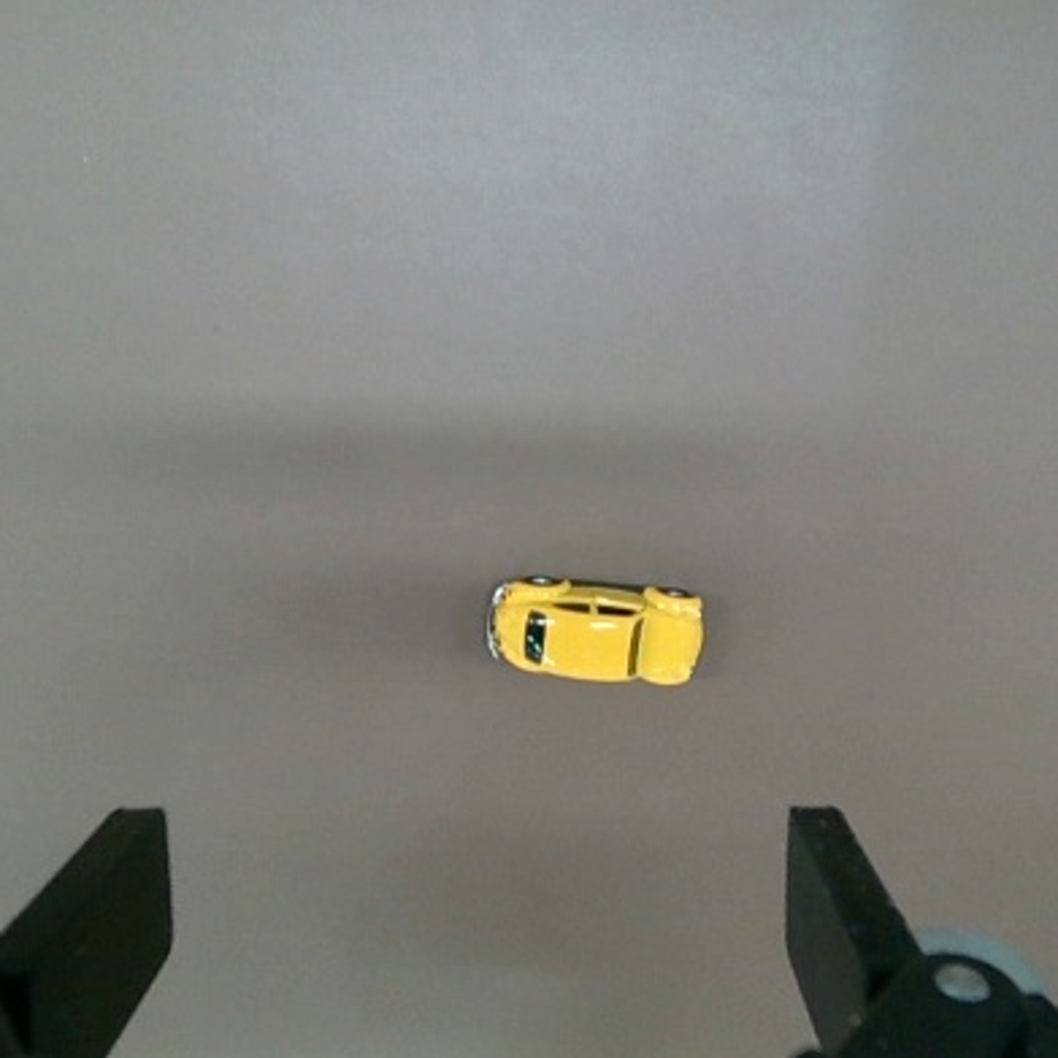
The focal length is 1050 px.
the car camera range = 51 cm.
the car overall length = 11 cm.
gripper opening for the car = 5 cm.
